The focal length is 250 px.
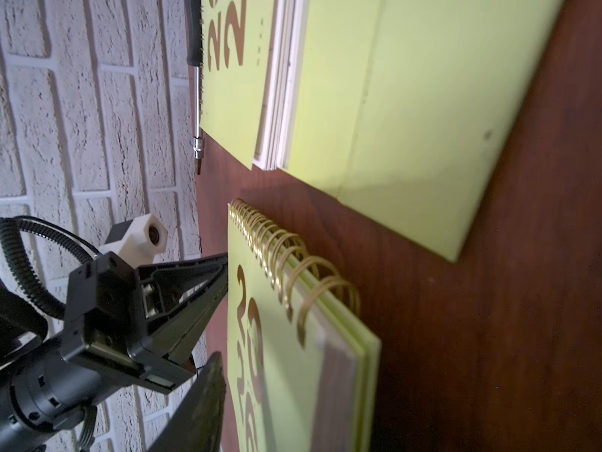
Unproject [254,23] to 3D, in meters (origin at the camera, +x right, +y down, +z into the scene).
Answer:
(-0.021, -0.083, 0.109)

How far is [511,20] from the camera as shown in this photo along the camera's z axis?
46 millimetres

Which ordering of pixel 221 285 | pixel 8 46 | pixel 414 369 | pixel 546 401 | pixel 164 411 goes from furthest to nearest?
pixel 164 411 → pixel 8 46 → pixel 221 285 → pixel 414 369 → pixel 546 401

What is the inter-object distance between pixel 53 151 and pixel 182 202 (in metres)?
0.17

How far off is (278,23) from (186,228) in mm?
381

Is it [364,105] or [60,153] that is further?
[60,153]

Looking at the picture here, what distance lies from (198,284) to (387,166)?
194mm

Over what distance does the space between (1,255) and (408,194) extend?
46.6 cm

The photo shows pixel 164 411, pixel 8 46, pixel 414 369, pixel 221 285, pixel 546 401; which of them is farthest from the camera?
pixel 164 411

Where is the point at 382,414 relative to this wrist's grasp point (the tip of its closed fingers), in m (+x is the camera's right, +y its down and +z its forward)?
(0.030, -0.003, -0.026)

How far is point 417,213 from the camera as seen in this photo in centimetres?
6.4

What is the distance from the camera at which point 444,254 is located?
6.2 cm

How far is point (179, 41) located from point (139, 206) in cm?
24.5

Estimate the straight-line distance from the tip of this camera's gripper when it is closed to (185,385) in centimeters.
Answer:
49.3

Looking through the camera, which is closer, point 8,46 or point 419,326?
point 419,326

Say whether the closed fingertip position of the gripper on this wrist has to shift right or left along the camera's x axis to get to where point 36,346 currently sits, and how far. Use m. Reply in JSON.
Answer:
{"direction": "left", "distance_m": 0.189}

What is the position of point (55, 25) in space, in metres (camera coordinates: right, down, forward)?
(-0.311, -0.237, 0.286)

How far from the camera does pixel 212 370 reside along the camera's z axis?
0.263 ft

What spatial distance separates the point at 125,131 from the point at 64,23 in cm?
13.4

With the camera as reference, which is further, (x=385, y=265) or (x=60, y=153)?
(x=60, y=153)

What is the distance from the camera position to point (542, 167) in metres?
0.05

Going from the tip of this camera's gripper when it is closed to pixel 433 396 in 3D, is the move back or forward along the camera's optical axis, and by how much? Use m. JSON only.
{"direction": "back", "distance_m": 0.024}

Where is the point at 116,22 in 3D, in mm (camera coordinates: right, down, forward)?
(-255, -263, 321)

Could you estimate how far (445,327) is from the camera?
67mm

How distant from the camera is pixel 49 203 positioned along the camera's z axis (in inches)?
12.15

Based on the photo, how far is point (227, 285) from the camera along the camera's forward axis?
194 mm

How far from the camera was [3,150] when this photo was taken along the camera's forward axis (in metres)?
0.28
